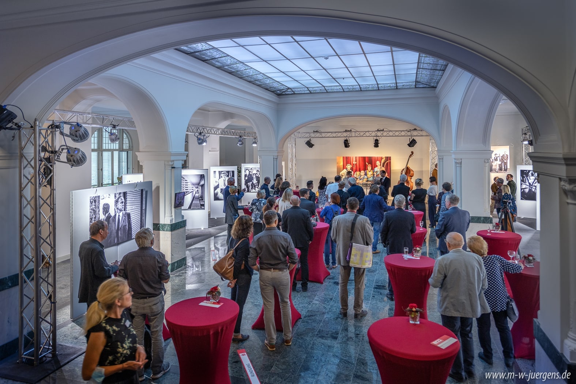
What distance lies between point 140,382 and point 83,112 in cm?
642

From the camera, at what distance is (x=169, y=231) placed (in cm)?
737

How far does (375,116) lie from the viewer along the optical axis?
11859 millimetres

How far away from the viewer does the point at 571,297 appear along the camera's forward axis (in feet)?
9.53

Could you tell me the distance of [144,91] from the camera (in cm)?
662

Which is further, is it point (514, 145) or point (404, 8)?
point (514, 145)

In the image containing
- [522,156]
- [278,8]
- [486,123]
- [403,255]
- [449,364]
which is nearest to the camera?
[449,364]

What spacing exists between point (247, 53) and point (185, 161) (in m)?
11.9

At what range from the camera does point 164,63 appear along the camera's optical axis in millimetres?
6938

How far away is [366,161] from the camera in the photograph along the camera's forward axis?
1838 centimetres

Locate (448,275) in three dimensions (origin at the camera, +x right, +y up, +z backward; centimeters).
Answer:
(144, -75, -353)

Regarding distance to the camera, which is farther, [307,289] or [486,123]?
[486,123]

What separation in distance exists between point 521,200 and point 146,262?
13.5 metres

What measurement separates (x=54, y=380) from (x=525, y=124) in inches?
596

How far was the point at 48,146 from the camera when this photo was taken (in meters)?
4.44

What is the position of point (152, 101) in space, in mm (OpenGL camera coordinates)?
(-2364, 1577, -6871)

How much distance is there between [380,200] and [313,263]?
2.00 m

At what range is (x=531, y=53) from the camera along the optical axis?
3.03 m

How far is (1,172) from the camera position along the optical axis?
13.9 ft

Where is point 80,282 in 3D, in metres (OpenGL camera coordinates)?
(-2.18, -0.95, -4.14)

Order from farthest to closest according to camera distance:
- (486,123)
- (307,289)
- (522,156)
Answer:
(522,156), (486,123), (307,289)

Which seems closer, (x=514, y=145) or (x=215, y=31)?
(x=215, y=31)

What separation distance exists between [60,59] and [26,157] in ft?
3.82
